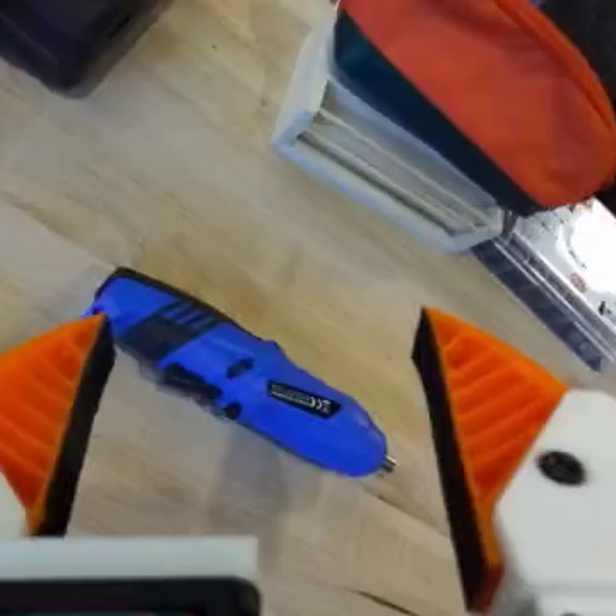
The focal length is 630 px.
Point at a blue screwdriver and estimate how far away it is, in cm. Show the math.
Location: (245, 380)
Opposite edges: (94, 295), (391, 459)
Apparent size = √((391 − 94)² + (459 − 295)²) = 339 px
Actual size ≈ 20.2 cm
Depth = focal length × actual size / apparent size = 630 × 20.2 / 339 = 37.5 cm
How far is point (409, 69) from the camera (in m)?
0.412
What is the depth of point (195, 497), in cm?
36.1
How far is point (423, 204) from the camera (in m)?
0.481
